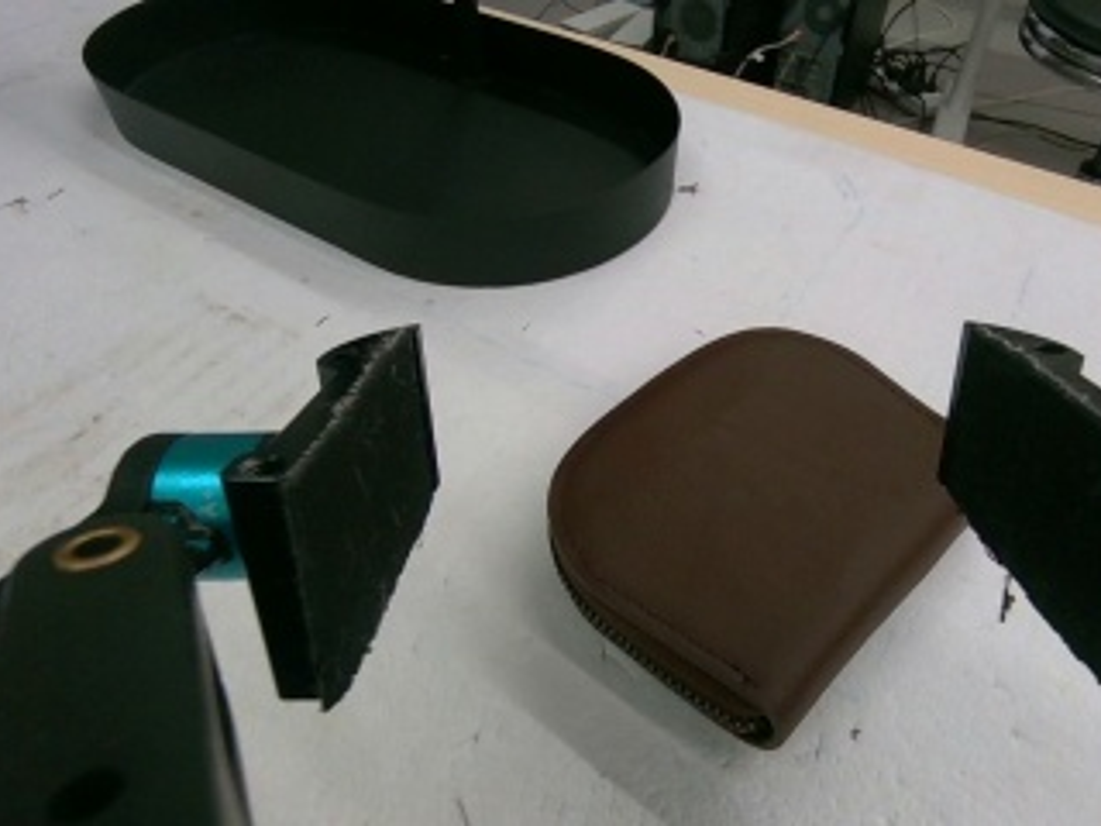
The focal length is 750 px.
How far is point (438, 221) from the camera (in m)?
0.257
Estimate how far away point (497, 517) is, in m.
0.208
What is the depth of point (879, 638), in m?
0.187
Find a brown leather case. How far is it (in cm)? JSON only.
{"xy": [755, 514], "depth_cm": 17.8}
